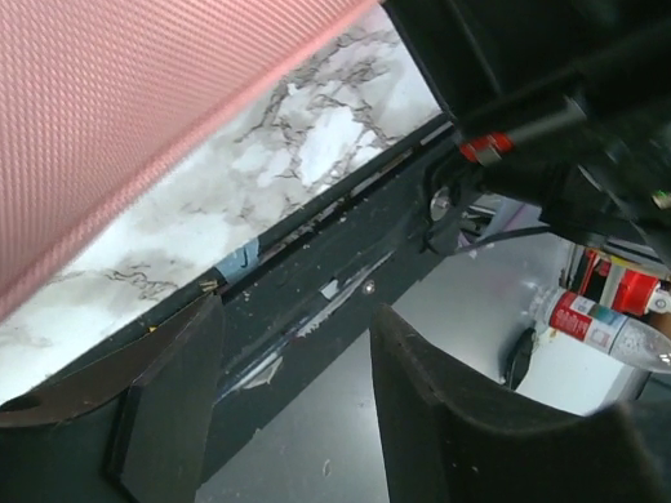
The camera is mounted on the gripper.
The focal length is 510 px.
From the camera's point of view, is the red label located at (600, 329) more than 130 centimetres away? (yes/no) No.
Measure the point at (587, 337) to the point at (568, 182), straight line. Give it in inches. Straight line: 17 inches.
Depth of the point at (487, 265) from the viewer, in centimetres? Roughly 59 centimetres from the viewpoint.
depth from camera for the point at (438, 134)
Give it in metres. Looks like 0.41 metres.
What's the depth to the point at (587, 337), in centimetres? 75 centimetres or so.
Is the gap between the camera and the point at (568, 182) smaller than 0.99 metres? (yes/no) Yes.
